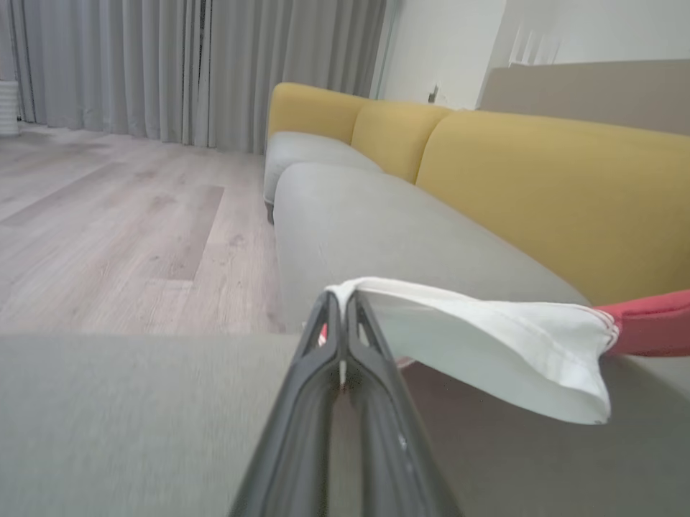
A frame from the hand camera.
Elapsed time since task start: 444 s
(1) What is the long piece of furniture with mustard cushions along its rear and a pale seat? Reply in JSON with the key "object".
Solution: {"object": "sofa"}
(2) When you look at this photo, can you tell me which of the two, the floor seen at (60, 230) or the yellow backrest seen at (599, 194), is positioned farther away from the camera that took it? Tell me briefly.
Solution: The more distant is the floor.
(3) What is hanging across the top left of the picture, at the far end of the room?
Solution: Those are long grey curtains.
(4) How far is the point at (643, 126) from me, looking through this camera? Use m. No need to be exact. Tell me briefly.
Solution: The camera is 1.0 m from the point at (643, 126).
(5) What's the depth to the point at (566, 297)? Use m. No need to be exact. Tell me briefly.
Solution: The point at (566, 297) sits about 0.7 m away.
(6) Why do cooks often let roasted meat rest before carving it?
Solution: Resting helps the meat hold on to its juices, so less runs out when it is cut.
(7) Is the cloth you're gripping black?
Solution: No, it's white.
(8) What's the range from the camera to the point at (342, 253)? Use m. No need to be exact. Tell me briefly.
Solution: The camera is 0.6 m from the point at (342, 253).
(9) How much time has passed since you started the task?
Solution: 444 seconds
